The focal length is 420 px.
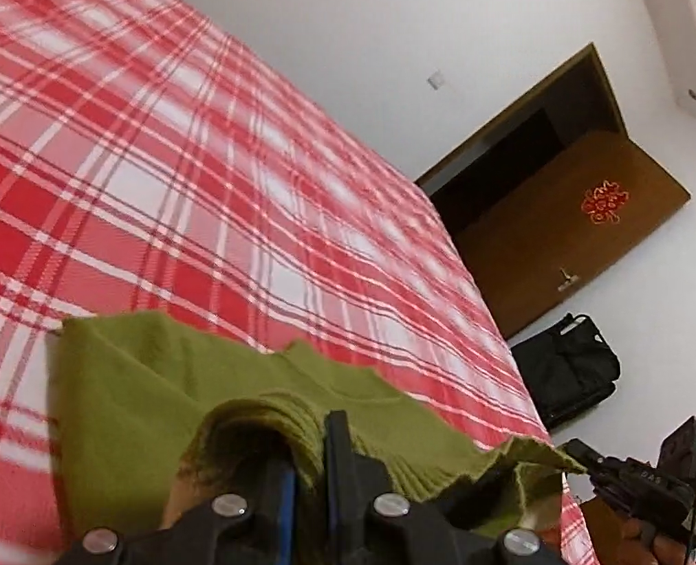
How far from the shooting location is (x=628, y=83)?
2.19 m

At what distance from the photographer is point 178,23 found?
666 mm

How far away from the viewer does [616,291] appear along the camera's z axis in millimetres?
2214

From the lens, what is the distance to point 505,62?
2.04m

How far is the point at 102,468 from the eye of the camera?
132mm

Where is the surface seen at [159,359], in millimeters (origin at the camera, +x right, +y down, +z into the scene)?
(-96, 39, 197)

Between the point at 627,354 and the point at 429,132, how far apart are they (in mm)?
1711

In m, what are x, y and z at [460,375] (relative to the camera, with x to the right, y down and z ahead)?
(0.163, 0.131, 0.577)

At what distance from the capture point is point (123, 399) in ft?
0.52

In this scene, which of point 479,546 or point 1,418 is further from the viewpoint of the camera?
point 1,418

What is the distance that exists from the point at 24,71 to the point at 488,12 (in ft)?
7.40

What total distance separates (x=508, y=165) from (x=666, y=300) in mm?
2434

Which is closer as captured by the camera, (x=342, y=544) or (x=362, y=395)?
(x=342, y=544)

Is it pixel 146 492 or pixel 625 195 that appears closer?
pixel 146 492

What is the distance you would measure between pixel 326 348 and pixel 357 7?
189.7 centimetres

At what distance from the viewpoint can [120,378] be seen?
0.16m

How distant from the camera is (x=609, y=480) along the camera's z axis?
319 mm
